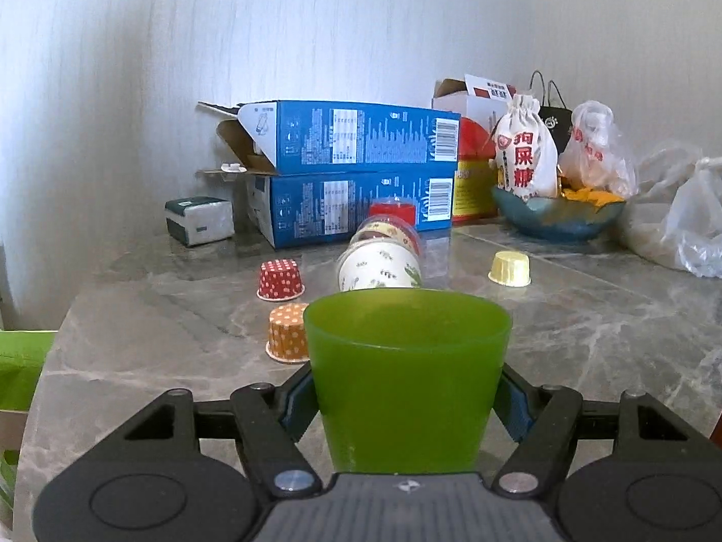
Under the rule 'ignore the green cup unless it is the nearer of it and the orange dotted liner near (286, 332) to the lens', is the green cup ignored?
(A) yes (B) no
B
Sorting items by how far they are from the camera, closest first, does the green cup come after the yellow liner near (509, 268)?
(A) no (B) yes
A
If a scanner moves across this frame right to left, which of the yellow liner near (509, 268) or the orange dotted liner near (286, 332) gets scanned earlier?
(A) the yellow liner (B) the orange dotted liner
A
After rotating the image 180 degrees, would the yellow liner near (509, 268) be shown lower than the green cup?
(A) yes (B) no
A
